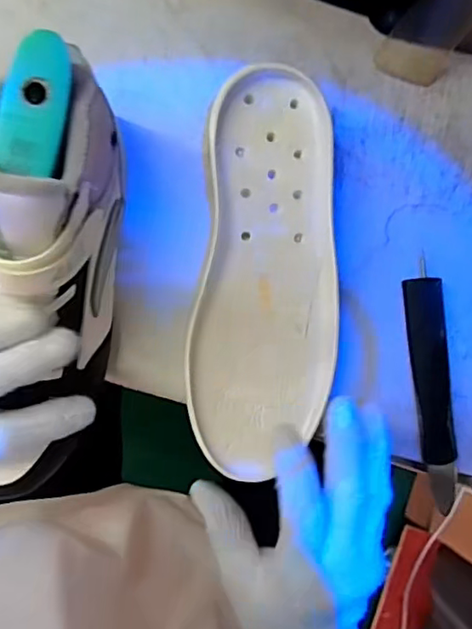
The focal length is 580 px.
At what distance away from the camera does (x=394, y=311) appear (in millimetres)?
426

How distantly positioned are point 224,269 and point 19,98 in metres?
0.16

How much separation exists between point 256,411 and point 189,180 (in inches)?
6.66

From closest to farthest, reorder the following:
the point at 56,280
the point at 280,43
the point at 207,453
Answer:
the point at 56,280 → the point at 207,453 → the point at 280,43

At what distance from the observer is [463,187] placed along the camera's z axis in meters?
0.43

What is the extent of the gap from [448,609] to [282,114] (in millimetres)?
947

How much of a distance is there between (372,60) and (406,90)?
33 mm

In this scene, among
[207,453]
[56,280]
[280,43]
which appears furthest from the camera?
[280,43]

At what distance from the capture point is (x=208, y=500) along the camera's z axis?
0.39m

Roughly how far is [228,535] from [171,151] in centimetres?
26.4

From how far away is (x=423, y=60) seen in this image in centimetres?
42.1

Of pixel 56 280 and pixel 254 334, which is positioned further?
pixel 254 334

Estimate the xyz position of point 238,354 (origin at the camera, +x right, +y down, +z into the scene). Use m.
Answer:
(0.002, 0.027, 0.397)

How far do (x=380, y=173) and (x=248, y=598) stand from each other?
307mm

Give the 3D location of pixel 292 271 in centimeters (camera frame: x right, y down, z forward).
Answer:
(3.9, -2.9, 39.9)

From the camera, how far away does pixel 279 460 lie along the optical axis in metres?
0.34

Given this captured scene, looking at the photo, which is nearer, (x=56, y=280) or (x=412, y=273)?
(x=56, y=280)

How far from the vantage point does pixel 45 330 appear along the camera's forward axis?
315 millimetres

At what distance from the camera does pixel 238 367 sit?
0.40m

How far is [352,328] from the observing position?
0.42m

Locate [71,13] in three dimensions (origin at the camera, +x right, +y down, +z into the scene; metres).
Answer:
(-0.113, -0.207, 0.401)

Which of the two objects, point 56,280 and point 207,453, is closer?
point 56,280

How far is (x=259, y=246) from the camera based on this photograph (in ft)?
1.29
